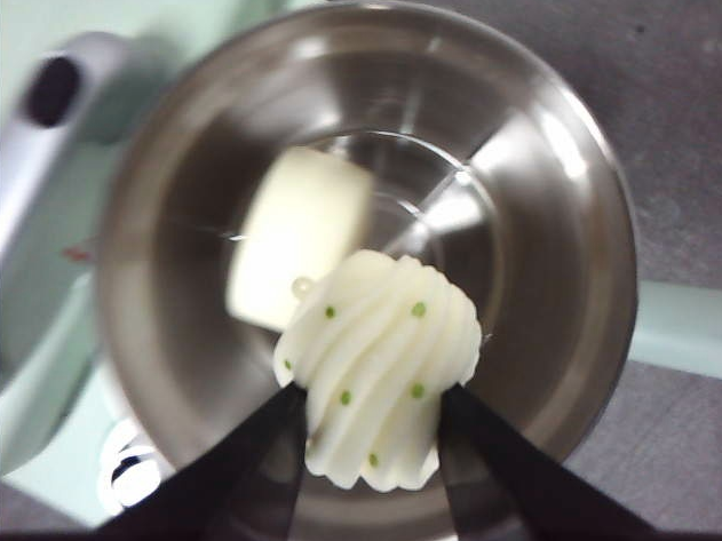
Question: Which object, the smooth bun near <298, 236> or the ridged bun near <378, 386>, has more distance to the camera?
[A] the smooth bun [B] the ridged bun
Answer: [A]

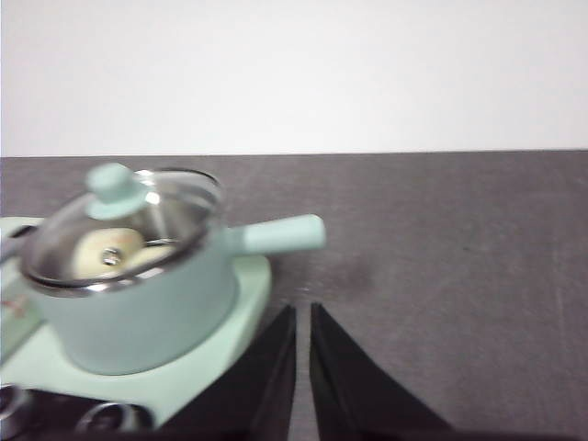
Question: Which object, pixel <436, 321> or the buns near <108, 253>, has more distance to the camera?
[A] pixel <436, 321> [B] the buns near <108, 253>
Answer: [A]

